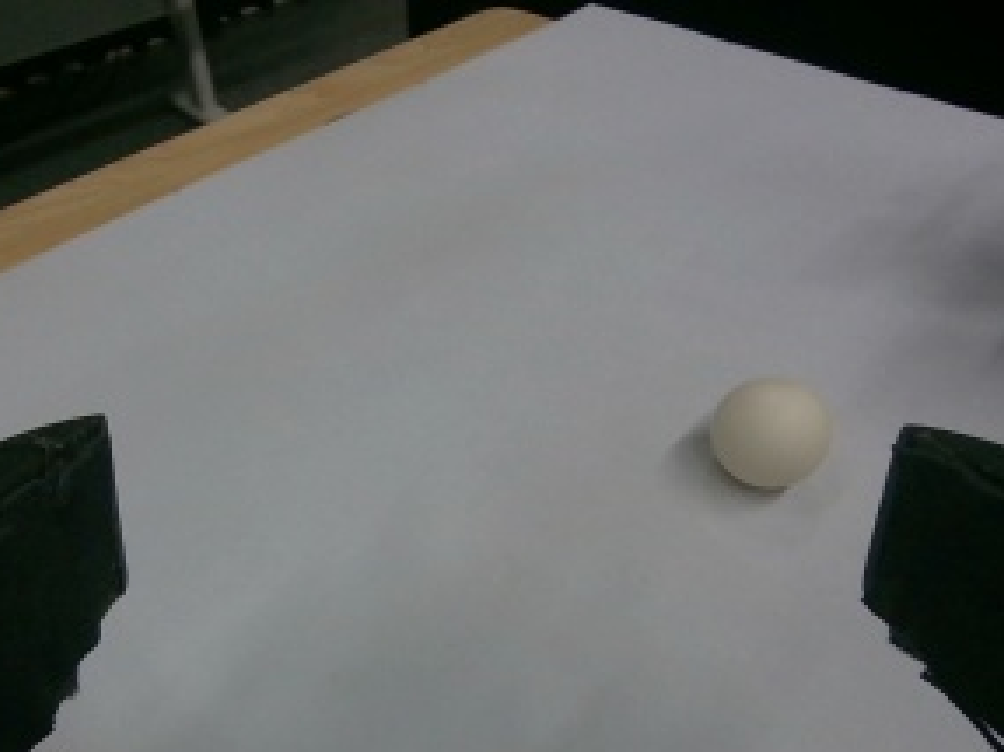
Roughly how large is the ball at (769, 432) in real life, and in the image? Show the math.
Physical size ≈ 3.9 cm
Opposite edges: (769, 379), (769, 491)
Apparent size = 491 - 379 = 112 px
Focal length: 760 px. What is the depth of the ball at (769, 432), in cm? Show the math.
Depth = focal length × physical size / apparent size = 760 × 3.9 / 112 = 26.5 cm
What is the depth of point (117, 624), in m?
0.249
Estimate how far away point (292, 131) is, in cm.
51.1
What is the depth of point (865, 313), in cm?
35.1
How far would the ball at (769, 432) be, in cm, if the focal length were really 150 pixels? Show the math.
Depth = focal length × physical size / apparent size = 150 × 3.9 / 112 = 5.2 cm
